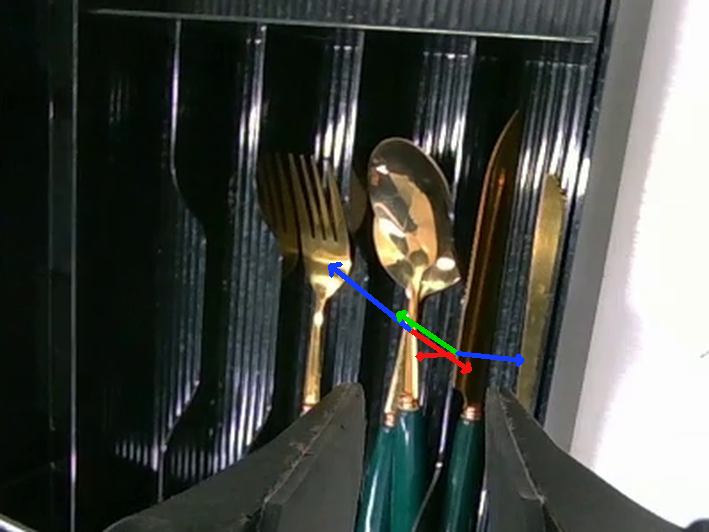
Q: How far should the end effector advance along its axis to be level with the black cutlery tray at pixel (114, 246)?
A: 140 millimetres
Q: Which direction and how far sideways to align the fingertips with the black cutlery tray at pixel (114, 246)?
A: left by 145 millimetres
